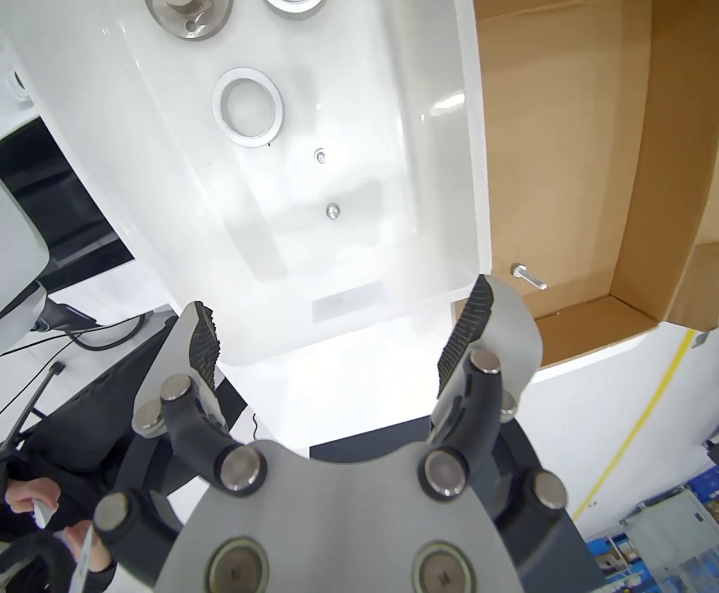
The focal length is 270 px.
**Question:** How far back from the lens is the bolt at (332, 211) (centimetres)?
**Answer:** About 23.7 cm.

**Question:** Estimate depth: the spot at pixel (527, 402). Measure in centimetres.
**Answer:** 168.9 cm or so.

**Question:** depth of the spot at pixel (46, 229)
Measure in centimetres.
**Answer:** Roughly 53.5 cm from the viewpoint.

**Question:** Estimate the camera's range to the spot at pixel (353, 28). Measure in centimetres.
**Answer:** That's 17.7 cm.

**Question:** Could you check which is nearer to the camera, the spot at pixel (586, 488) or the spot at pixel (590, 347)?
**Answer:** The closer one is the spot at pixel (590, 347).

